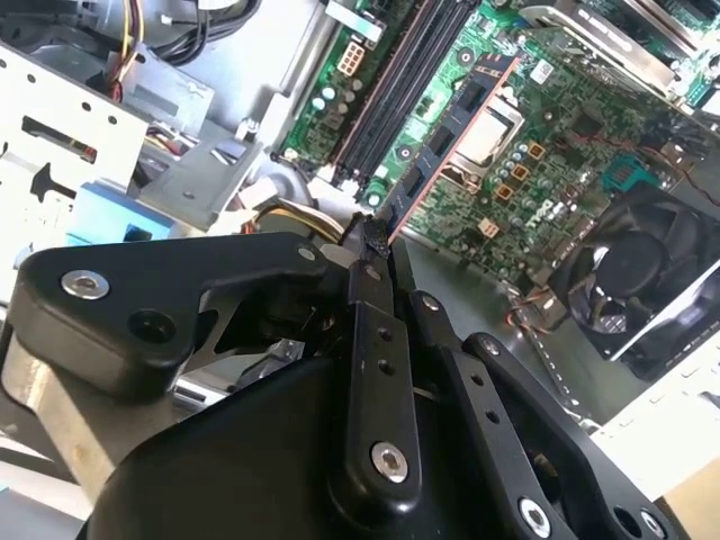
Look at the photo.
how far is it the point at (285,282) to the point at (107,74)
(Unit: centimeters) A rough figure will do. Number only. 23
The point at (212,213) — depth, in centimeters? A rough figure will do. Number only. 22
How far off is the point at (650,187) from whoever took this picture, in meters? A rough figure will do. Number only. 0.28
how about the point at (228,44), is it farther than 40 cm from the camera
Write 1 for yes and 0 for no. 0
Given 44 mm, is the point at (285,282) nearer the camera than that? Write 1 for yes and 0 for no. 0
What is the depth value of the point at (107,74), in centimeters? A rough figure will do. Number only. 26
